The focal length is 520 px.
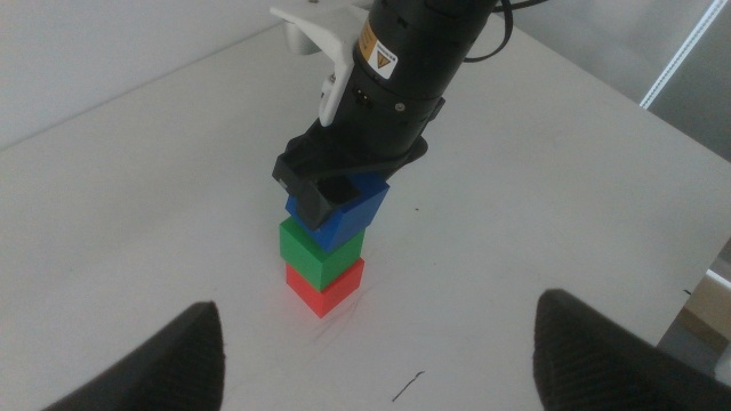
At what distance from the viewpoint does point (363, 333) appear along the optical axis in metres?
0.49

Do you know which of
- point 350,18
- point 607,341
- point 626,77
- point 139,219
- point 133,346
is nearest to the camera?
point 607,341

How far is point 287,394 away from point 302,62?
465 mm

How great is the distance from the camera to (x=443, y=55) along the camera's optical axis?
10.41 inches

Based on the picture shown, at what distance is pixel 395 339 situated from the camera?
0.48m

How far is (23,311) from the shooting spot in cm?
47.5

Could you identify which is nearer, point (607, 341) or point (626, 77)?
point (607, 341)

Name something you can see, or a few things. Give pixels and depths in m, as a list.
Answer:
- red cube (332, 296): 0.472 m

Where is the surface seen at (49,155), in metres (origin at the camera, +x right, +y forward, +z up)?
(-0.363, 0.587, 0.059)

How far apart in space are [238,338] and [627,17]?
73.5 cm

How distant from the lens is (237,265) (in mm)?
522

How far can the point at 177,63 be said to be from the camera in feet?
2.09

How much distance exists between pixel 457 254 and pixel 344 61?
30.8 centimetres

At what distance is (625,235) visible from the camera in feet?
1.90

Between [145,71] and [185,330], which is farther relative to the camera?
[145,71]

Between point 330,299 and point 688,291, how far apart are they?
1.222 ft

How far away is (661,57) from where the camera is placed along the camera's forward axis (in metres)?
0.79

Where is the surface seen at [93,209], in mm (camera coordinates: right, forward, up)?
(-296, 552, -1)
